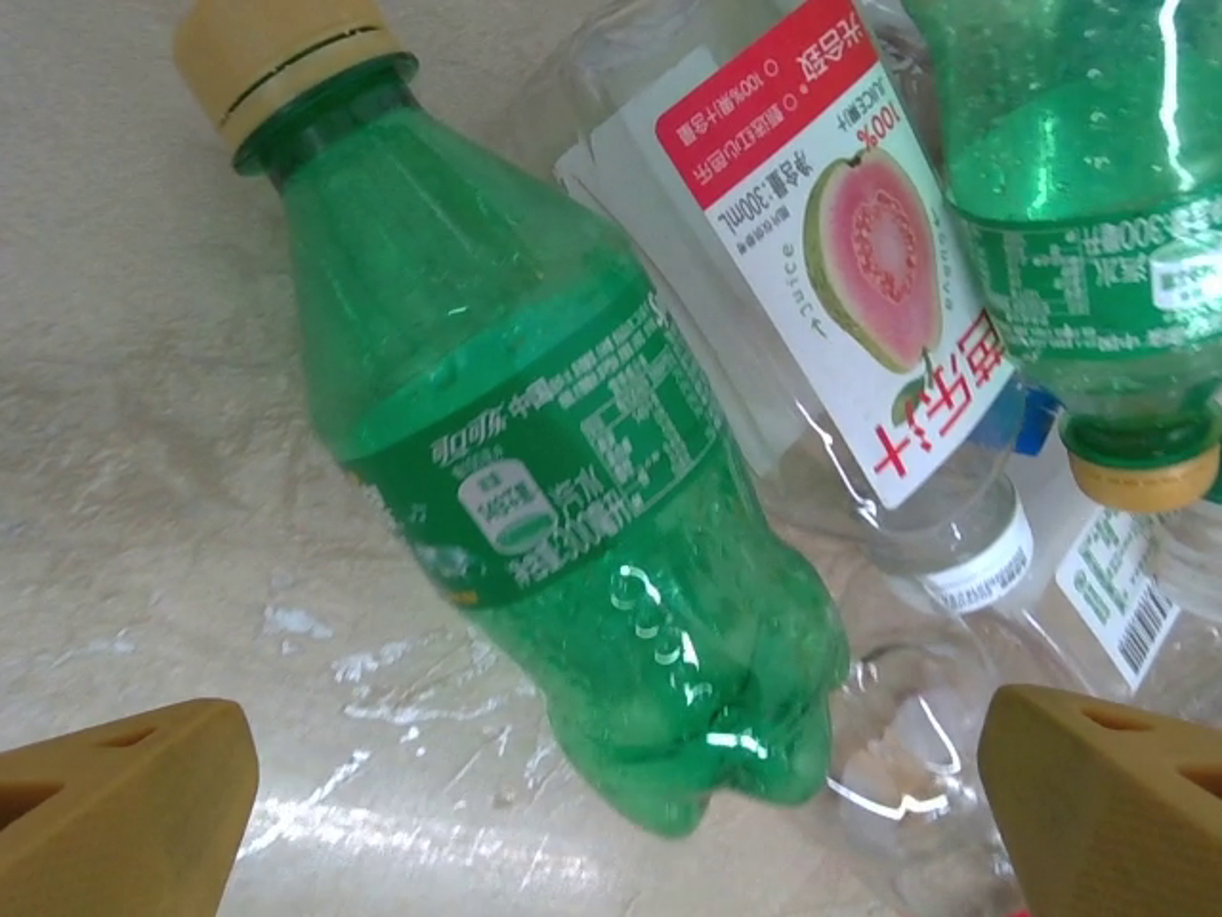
If a level laser beam moves downward across the image from its top, which of the green bottle at [506, 390] or the red label at [760, 100] does it cross first? the red label
If the picture were rotated 90 degrees clockwise, would the red label at [760, 100] appear above or below the green bottle at [506, 390]? below
Between the claim that the green bottle at [506, 390] is further left than the red label at [760, 100] and the claim that the red label at [760, 100] is further left than the green bottle at [506, 390], which is correct, the first claim or the second claim? the first claim
